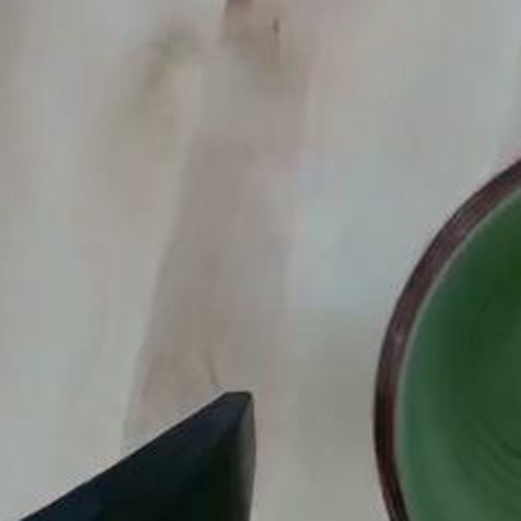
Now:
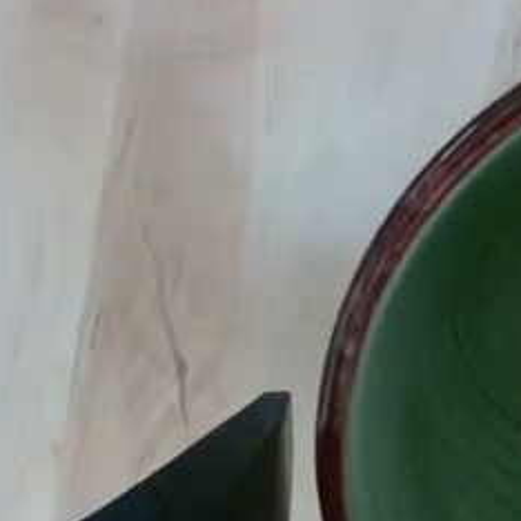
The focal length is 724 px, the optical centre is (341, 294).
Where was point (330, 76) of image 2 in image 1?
[361, 172]
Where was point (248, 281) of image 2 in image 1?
[284, 339]
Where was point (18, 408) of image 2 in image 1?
[75, 443]
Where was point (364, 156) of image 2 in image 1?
[386, 238]
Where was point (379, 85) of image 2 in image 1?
[401, 181]
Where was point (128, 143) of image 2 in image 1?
[189, 219]
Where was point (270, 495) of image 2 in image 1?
on the gripper
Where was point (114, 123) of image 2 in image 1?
[178, 202]
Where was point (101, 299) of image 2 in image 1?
[156, 350]
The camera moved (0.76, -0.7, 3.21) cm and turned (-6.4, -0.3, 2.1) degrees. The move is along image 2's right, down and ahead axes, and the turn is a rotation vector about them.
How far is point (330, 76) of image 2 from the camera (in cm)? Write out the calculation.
In image 1: (361, 172)
Lens distortion: small
Corrected for the turn = (361, 172) rotated by (6.4, 0.3, -2.1) degrees = (359, 86)
Disparity in x = 359 − 330 = 29 px
Pixels from centre = 359 − 341 = 18 px
Depth = (focal length × move right − pixels from centre × move ahead) ÷ disparity = (724 × 0.76 − 18 × 3.21) ÷ 29 = (550.24 − 57.78) ÷ 29 = 492.46 ÷ 29 = 17.0 cm
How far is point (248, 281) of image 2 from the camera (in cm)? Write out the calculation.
In image 1: (284, 339)
Lens distortion: small
Corrected for the turn = (284, 339) rotated by (6.4, 0.3, -2.1) degrees = (288, 260)
Disparity in x = 288 − 248 = 40 px
Pixels from centre = 288 − 341 = -53 px
Depth = (focal length × move right − pixels from centre × move ahead) ÷ disparity = (724 × 0.76 − (-53) × 3.21) ÷ 40 = (550.24 − (-170.13)) ÷ 40 = 720.37 ÷ 40 = 18.0 cm
